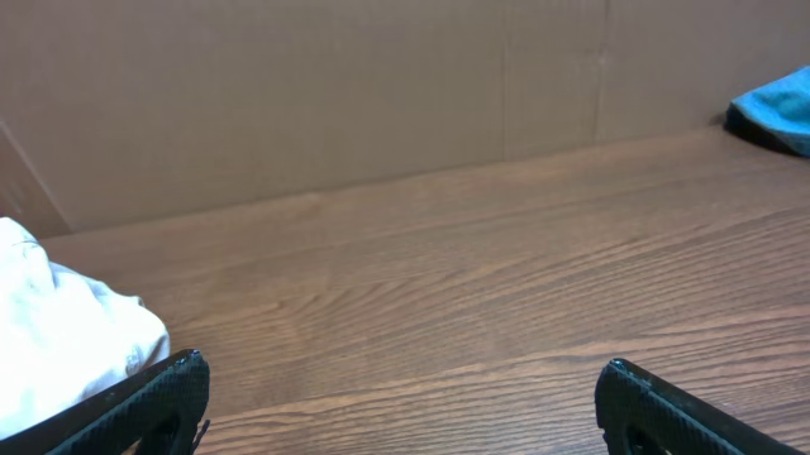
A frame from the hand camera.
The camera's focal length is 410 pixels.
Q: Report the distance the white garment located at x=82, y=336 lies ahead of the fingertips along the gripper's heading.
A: ~12.9 centimetres
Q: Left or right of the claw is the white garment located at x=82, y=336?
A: Left
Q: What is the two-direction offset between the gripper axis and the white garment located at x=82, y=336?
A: 20.3 centimetres left, 10.2 centimetres down
